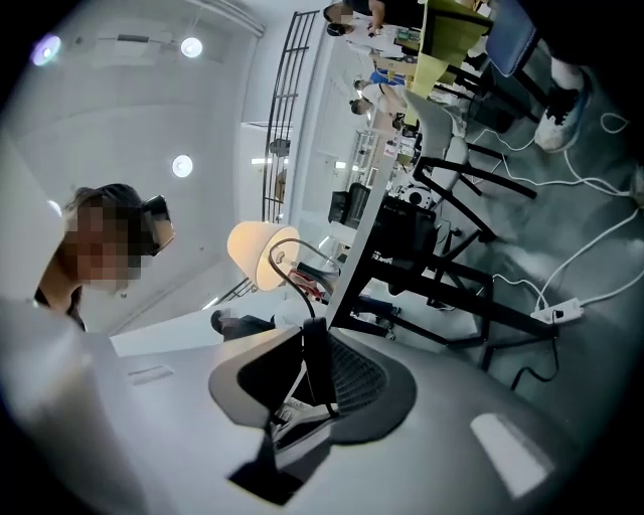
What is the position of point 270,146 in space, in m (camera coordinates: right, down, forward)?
(-1.242, -2.779, 3.343)

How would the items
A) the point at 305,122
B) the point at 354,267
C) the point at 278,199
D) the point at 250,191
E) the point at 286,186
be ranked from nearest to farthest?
1. the point at 354,267
2. the point at 305,122
3. the point at 286,186
4. the point at 278,199
5. the point at 250,191

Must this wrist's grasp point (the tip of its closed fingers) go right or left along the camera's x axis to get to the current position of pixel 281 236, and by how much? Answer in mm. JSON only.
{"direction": "left", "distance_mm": 106}

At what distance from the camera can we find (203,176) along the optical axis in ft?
11.41

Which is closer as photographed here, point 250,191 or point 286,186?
point 286,186

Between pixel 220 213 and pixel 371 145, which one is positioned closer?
pixel 371 145

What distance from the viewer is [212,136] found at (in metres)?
3.04

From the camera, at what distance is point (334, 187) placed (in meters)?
4.51

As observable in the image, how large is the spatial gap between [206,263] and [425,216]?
622.2 cm

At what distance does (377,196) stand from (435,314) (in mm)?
1296

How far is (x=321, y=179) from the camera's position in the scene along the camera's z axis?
12.643 ft

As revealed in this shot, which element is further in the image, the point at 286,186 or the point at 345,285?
the point at 286,186

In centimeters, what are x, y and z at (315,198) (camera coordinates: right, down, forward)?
(-8.6, -150.2, 395.7)

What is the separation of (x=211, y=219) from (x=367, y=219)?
5529 mm

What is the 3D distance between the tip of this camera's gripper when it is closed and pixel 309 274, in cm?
30.8

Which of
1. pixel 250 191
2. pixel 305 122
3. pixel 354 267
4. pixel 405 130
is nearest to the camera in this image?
pixel 354 267

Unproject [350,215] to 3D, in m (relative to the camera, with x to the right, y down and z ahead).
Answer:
(0.289, -0.351, 1.342)

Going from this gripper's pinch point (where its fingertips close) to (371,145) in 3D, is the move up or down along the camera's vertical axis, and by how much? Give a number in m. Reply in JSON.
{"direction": "up", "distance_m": 2.101}

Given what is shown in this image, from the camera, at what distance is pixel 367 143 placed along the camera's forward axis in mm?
2550

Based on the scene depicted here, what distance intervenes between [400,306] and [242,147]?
557.2cm

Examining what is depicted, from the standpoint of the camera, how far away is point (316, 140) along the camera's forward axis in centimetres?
283.4

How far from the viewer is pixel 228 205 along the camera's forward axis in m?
4.49

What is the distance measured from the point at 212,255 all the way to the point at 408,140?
648.0 centimetres

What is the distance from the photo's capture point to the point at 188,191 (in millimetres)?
3363

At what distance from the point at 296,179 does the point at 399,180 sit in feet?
7.20

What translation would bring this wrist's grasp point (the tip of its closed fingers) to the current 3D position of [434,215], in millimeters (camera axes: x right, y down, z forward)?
(714, -291, 683)

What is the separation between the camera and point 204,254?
463.0 cm
